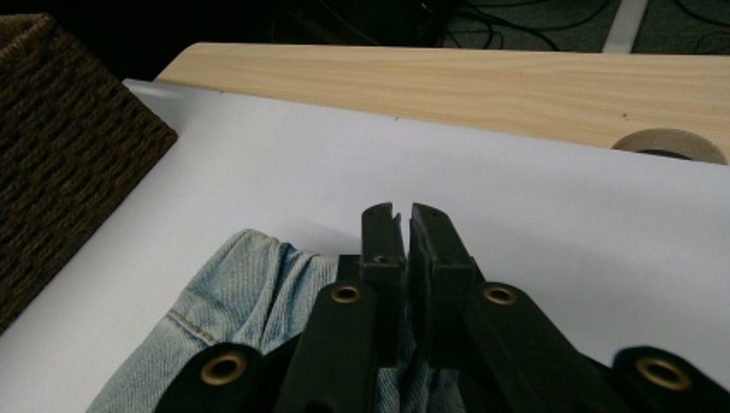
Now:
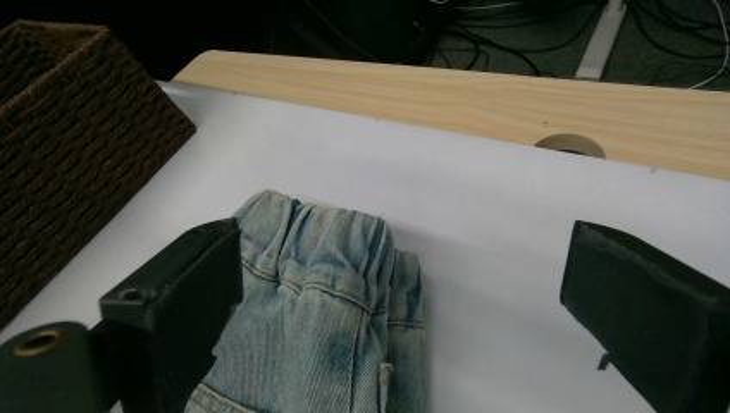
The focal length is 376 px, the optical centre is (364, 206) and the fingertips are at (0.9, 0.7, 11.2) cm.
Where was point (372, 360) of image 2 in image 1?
out of view
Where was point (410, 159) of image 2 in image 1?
[445, 171]
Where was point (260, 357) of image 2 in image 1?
out of view
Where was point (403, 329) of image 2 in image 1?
out of view
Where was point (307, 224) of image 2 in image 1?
[304, 283]
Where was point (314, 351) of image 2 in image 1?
out of view
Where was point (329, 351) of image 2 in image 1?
out of view
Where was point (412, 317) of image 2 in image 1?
out of view
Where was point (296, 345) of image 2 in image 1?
out of view
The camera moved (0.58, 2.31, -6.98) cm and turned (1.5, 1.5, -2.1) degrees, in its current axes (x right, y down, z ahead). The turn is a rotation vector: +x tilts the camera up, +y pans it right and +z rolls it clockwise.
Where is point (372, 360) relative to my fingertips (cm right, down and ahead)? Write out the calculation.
Match in image 1: out of view, so can't triangulate
Depth ~ 17.1 cm
Right of the camera = (x - centre x) * depth / focal length = (372 - 364) * 17.1 / 376 = 0.4 cm
Down from the camera = (y - centre y) * depth / focal length = (360 - 206) * 17.1 / 376 = 7.0 cm
Offset = (right, down, depth) - fingertips = (0.4, 7.0, 17.1) - (0.9, 0.7, 11.2) = (-0.5, 6.3, 5.9) cm
Between the fingers? no
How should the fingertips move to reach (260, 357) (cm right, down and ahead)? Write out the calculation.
Match in image 1: out of view, so can't triangulate
Depth ~ 19.5 cm
Right of the camera = (x - centre x) * depth / focal length = (260 - 364) * 19.5 / 376 = -5.4 cm
Down from the camera = (y - centre y) * depth / focal length = (357 - 206) * 19.5 / 376 = 7.8 cm
Offset = (right, down, depth) - fingertips = (-5.4, 7.8, 19.5) - (0.9, 0.7, 11.2) = (-6.3, 7.1, 8.3) cm
Between the fingers? no
